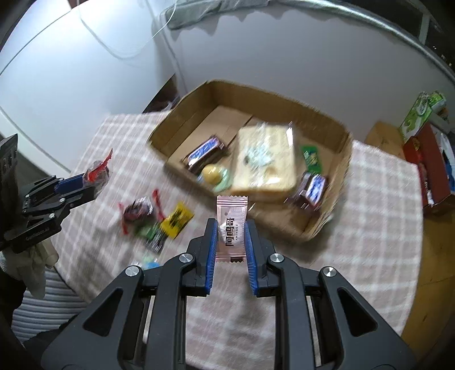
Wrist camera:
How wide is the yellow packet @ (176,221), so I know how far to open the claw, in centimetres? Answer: 2.5
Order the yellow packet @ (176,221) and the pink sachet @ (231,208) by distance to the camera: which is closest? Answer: pink sachet
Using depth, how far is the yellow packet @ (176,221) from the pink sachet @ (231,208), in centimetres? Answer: 13.4
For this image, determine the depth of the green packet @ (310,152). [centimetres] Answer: 23.5
